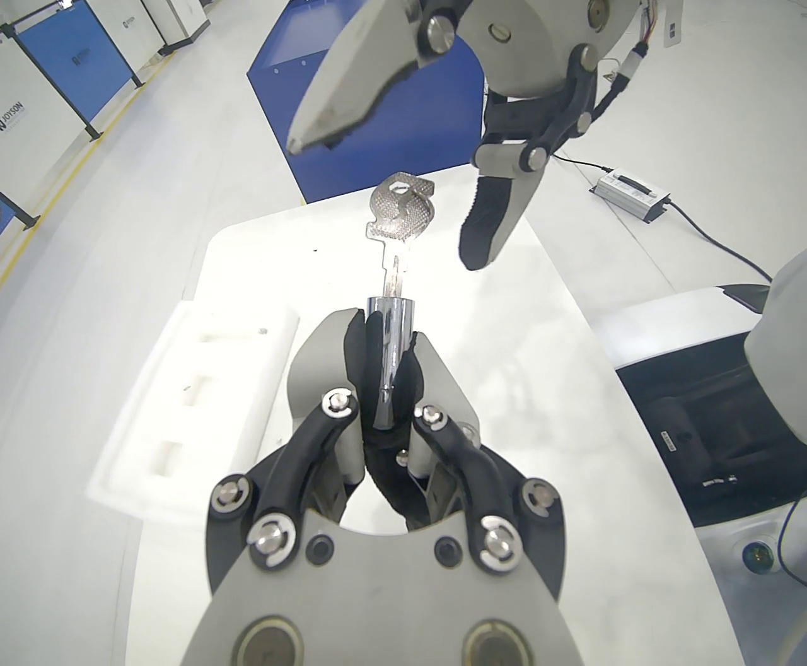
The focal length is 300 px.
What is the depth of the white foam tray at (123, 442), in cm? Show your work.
Actual size: about 29.0 cm
Opposite edges: (149, 520), (245, 307)
Size in pixels = sqrt((245 - 149)^2 + (520 - 307)^2) = 234 px
Distance = focal length * actual size / size in pixels = 300 * 29.0 / 234 = 37.2 cm
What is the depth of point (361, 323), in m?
0.114
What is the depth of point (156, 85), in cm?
355.5
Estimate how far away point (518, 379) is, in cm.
36.3
